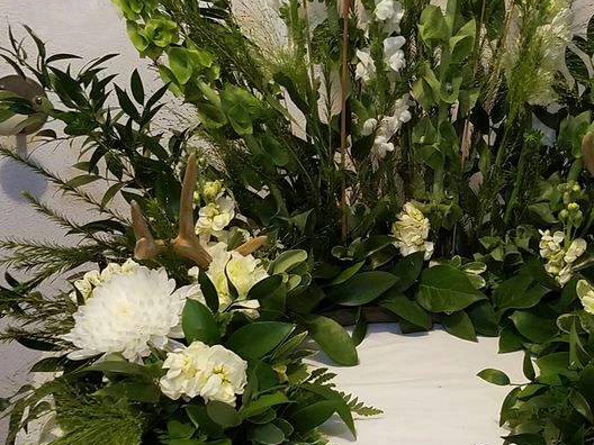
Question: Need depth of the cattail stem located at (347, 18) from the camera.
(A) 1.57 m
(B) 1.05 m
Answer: A

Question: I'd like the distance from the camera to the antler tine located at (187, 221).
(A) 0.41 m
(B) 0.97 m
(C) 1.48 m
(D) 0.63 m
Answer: C

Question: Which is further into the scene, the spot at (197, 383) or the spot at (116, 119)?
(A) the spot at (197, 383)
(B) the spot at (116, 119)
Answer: B

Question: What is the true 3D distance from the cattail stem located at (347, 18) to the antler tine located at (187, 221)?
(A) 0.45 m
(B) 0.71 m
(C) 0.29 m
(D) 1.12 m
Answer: C

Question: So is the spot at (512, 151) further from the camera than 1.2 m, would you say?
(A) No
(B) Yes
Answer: B

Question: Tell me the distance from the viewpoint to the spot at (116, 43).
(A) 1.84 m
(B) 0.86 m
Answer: A

